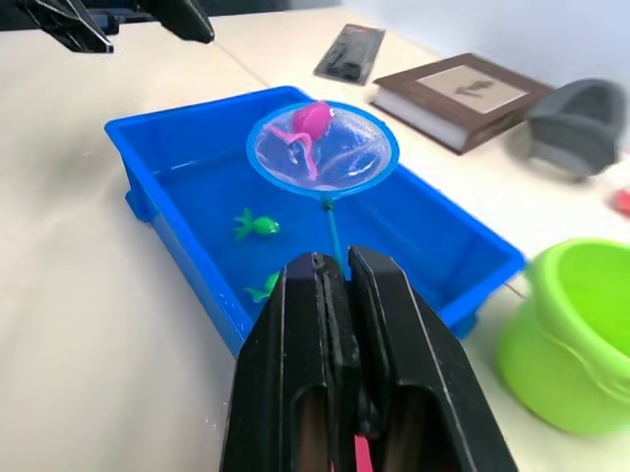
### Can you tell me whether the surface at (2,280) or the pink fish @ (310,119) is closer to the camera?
pink fish @ (310,119)

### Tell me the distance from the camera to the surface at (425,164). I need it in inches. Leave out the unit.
18.2

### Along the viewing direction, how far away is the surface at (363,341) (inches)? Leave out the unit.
2.6

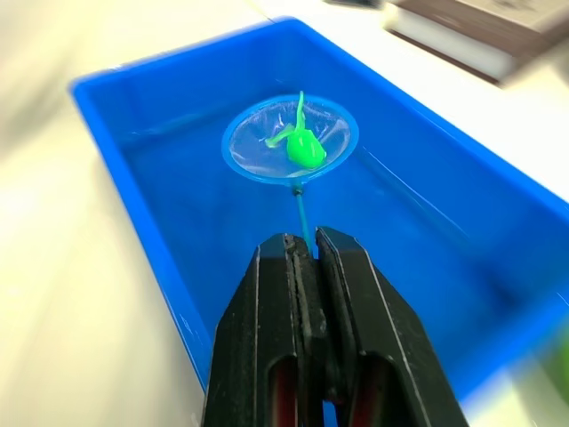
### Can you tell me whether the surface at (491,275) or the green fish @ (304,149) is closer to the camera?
green fish @ (304,149)

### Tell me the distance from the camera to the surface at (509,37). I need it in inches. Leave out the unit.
13.6

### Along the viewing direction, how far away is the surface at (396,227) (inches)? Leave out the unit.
9.2

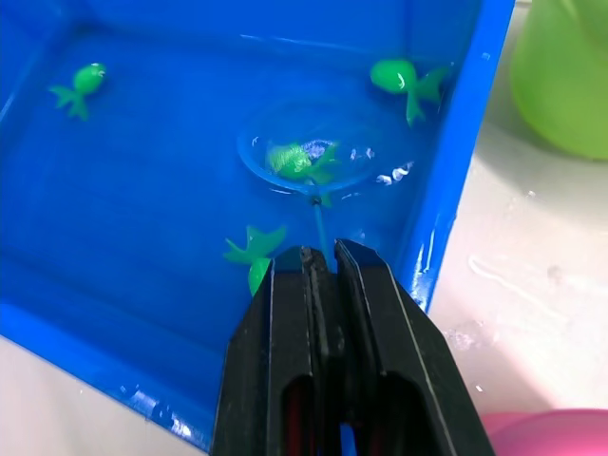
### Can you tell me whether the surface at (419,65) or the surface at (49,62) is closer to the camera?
surface at (419,65)

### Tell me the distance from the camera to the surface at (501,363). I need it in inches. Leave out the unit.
7.0

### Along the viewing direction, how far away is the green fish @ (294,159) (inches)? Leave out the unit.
7.2

